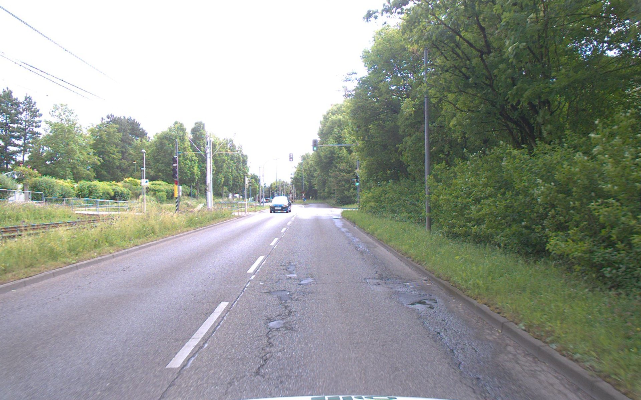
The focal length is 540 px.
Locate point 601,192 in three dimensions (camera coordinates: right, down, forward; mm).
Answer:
(4026, -59, 7860)

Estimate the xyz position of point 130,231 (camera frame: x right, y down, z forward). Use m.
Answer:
(-5.93, 1.01, 16.39)

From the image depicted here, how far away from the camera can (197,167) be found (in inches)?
2552

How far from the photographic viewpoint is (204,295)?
27.8 feet

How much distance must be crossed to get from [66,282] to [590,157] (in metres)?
8.93

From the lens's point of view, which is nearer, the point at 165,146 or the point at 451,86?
the point at 451,86

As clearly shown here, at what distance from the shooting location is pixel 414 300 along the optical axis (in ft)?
27.0

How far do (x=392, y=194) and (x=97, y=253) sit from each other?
1792 centimetres

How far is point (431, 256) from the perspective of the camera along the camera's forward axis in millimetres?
11444

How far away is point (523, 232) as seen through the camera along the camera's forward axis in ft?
33.7

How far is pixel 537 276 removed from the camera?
7774 millimetres

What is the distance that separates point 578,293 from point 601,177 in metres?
1.98

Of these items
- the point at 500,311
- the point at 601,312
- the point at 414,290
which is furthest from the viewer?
the point at 414,290

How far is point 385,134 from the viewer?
101 ft

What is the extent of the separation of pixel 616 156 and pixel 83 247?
11.3 m

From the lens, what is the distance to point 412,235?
52.2 feet

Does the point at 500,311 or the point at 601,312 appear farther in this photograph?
the point at 500,311

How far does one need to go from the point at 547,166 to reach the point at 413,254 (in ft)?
14.3

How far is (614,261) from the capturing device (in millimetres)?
7212

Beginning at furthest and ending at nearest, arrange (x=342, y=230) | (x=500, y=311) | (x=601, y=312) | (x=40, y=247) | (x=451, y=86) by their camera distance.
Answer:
(x=342, y=230)
(x=451, y=86)
(x=40, y=247)
(x=500, y=311)
(x=601, y=312)

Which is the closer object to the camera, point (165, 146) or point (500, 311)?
point (500, 311)

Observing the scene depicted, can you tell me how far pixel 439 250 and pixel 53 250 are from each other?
8.51 m

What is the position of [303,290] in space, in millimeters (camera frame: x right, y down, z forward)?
(-367, 1486, 8977)
